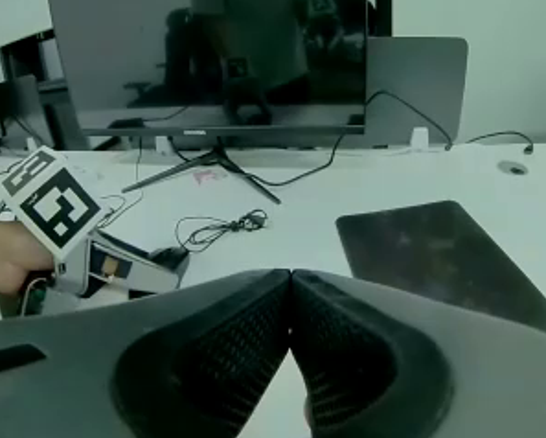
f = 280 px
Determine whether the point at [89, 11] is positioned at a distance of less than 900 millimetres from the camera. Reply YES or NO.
YES
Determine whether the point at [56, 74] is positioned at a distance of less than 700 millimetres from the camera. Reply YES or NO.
NO
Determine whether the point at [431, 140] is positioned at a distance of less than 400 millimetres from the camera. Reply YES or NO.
NO
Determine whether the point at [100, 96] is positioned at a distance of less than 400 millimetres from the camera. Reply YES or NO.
NO
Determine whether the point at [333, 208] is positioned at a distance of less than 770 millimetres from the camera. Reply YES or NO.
YES
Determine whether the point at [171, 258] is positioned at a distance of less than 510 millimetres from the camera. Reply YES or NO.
YES
